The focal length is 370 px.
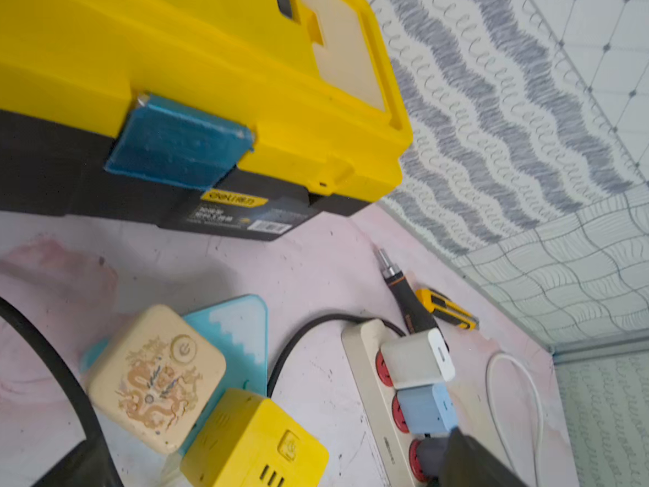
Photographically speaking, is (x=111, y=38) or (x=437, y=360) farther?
(x=437, y=360)

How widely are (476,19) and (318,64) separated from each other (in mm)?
278

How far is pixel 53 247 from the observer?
245 mm

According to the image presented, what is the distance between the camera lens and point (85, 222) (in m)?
0.267

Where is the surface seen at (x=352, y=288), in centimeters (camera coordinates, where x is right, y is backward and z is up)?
(3.1, -46.6, -5.2)

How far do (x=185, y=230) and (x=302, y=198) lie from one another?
10.8cm

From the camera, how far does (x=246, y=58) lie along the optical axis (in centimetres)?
17.6

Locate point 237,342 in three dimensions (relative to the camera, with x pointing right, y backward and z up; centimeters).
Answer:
(-6.8, -27.5, -7.1)

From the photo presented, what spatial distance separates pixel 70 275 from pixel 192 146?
0.146 m

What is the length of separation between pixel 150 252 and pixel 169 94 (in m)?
0.167

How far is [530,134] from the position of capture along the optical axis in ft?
1.696

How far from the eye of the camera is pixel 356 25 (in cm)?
28.9

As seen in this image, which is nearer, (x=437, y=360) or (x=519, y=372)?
(x=437, y=360)

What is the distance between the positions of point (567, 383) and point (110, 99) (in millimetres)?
1022

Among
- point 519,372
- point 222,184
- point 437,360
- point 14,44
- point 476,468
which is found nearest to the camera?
point 476,468

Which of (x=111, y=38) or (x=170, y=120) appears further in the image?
(x=170, y=120)

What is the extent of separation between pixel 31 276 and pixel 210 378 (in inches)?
5.85

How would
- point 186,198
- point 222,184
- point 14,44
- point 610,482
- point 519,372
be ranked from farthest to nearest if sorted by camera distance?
point 610,482 → point 519,372 → point 186,198 → point 222,184 → point 14,44

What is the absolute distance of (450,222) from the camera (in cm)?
64.6

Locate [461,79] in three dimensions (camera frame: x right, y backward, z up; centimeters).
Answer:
(15.7, -46.8, 18.2)

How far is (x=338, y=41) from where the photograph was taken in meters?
0.259

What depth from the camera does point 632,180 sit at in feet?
1.824

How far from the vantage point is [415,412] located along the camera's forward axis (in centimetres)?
38.9
